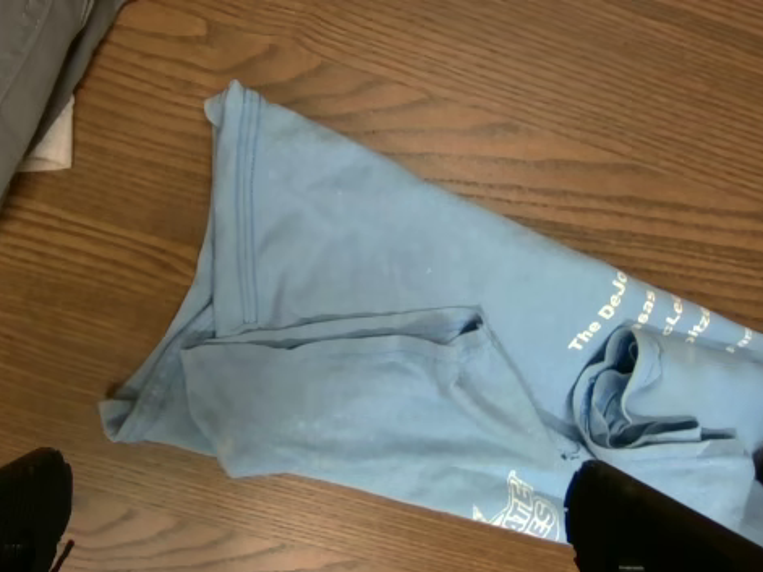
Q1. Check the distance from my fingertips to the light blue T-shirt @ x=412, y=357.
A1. 215mm.

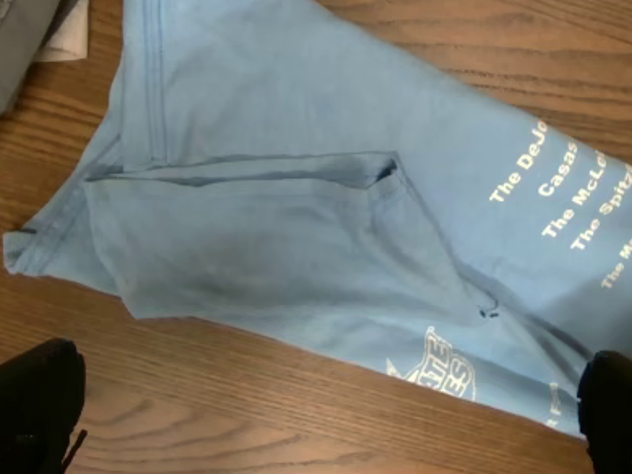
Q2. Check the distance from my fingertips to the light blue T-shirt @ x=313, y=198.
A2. 206mm.

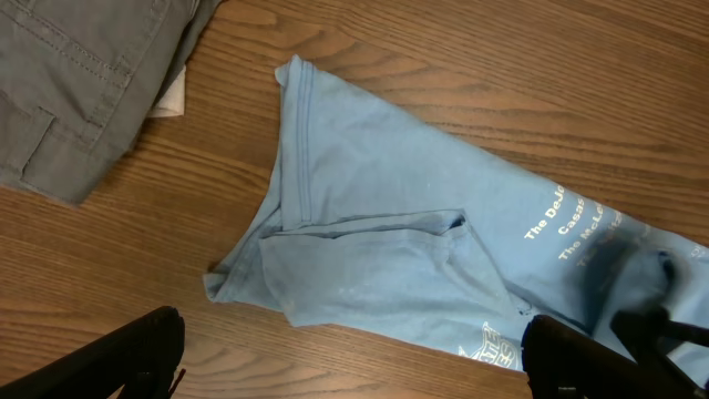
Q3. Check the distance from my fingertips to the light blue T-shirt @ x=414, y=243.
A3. 214mm.

